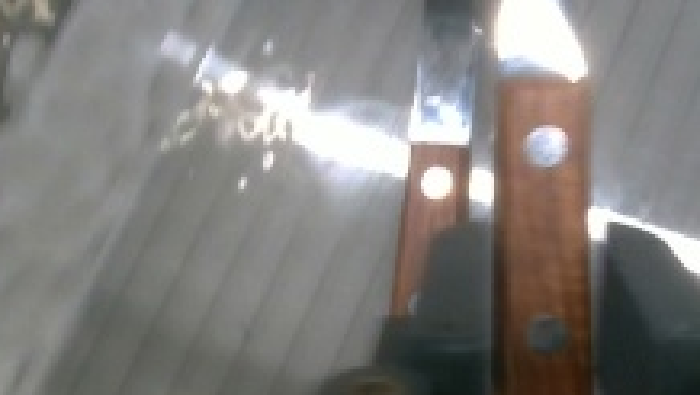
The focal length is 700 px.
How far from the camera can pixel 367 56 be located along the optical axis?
0.565 feet

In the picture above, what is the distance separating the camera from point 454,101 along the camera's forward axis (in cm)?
15.5

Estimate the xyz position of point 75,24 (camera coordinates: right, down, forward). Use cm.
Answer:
(-6.5, -4.2, 18.7)

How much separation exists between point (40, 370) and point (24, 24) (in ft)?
0.28

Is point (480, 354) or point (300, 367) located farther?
point (300, 367)

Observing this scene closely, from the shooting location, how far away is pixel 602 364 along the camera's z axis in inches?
3.30

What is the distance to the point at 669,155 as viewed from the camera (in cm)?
15.5

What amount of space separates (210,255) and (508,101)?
9.6 cm

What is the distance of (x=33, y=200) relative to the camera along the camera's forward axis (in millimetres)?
180

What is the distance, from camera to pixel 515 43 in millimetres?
92

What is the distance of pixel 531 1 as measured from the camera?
0.09 meters

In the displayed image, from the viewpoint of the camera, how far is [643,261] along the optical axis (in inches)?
3.23

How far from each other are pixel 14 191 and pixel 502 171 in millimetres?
133

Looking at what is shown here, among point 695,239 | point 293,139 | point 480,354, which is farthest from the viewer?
point 293,139

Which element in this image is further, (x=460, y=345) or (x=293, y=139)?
(x=293, y=139)

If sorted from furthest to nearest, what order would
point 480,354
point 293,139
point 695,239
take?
point 293,139 → point 695,239 → point 480,354

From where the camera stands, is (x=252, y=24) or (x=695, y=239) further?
(x=252, y=24)

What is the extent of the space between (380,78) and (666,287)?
10.7 cm

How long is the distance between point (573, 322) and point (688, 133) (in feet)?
0.30

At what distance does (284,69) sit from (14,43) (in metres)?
0.07

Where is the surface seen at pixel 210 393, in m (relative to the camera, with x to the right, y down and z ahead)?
(-0.030, 0.044, 0.162)

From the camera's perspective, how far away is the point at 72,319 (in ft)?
0.56

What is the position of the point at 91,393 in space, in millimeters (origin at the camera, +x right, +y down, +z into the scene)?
(-57, 44, 167)
